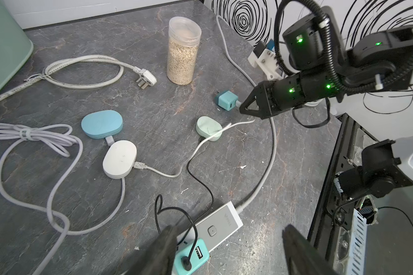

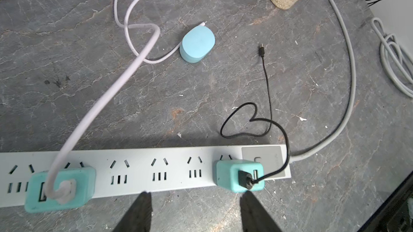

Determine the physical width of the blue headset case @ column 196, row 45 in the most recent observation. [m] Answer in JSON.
{"result_m": 0.042}
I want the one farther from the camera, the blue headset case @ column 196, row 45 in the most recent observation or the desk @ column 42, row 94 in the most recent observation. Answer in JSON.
{"result": "blue headset case"}
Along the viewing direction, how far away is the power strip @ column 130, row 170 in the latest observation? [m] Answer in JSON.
{"result_m": 0.205}
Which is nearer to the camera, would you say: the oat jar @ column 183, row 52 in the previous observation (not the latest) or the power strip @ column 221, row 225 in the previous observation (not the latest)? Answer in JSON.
{"result": "power strip"}
